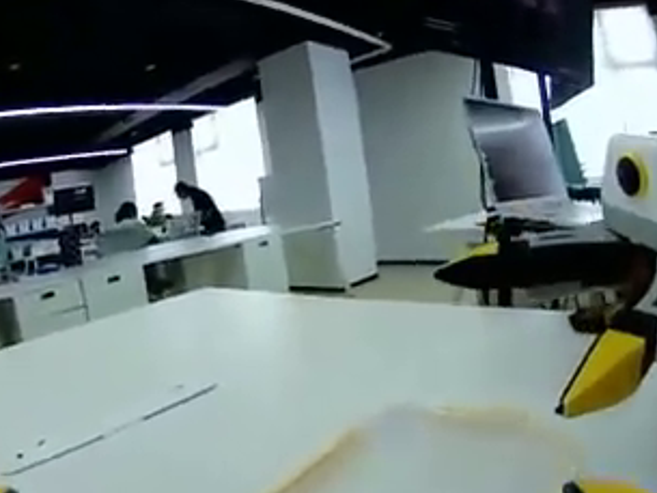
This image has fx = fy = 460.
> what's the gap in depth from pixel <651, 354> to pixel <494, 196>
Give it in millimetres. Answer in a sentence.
How much farther pixel <494, 196> is than pixel <651, 354> from the camera: 650 millimeters.
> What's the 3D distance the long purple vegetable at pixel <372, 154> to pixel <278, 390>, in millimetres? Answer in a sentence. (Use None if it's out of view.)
None
